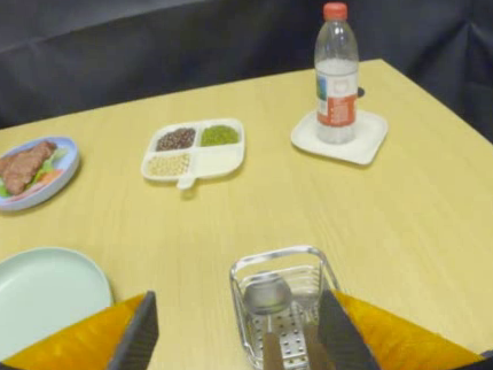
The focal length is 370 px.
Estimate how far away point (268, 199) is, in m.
0.472
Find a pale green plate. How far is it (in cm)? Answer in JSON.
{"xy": [36, 298], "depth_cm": 33.9}
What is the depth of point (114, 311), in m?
0.119
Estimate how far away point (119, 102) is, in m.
0.928
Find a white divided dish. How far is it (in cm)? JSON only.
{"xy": [194, 154], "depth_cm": 56.7}
